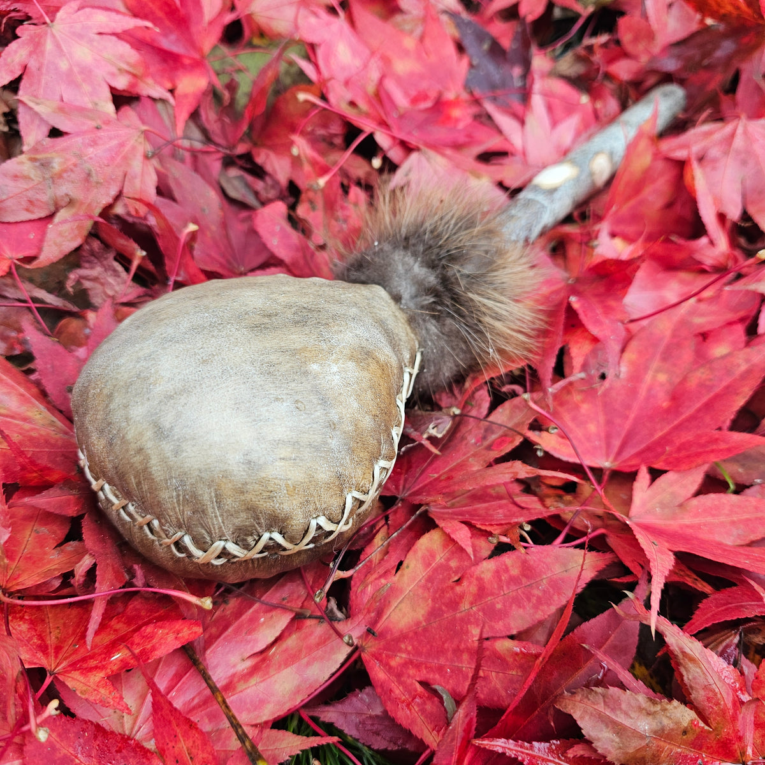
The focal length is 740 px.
Which is closer to where the photo was taken from, the spot at pixel x=408, y=560 or the fur wrapping on handle?
a. the fur wrapping on handle
b. the spot at pixel x=408, y=560
b
As seen in the photo, which lies farther from the camera: the shaman rattle or the spot at pixel x=66, y=85?
a. the spot at pixel x=66, y=85
b. the shaman rattle
a
Compute the depth of the red maple leaf located at x=454, y=619 in camera coordinates.
a. 18 cm
b. 9 cm
a
Tell me how far it is between the shaman rattle located at x=310, y=375 and the fur wrapping on handle located at x=451, y=279.
a. 21 cm
b. 7 cm
c. 12 cm
b
Estimate the distance from the camera to the spot at pixel x=352, y=634.
a. 18 cm
b. 28 cm
a
If I'm looking through this camera, how far away is the spot at pixel x=473, y=297?
a. 103 cm
b. 226 cm
c. 47 cm
d. 22 cm
d
how far between the spot at pixel x=352, y=634 and the spot at pixel x=473, y=297
a. 7 cm
b. 10 cm
c. 15 cm
b
